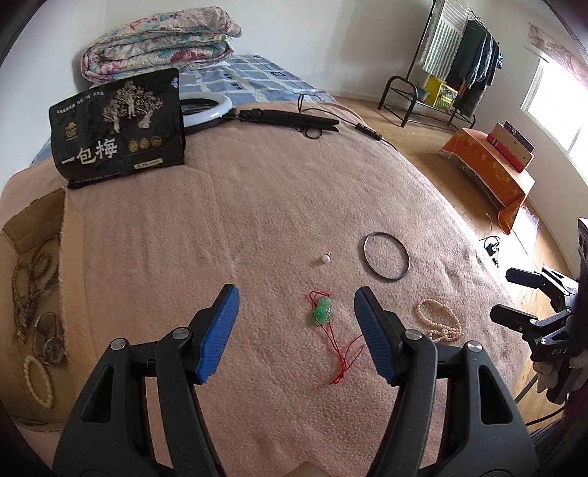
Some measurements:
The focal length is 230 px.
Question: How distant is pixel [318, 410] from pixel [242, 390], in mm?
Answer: 67 millimetres

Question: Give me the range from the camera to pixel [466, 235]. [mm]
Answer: 332 millimetres

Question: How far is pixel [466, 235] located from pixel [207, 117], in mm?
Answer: 531 millimetres

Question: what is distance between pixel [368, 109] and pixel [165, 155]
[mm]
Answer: 1833 millimetres

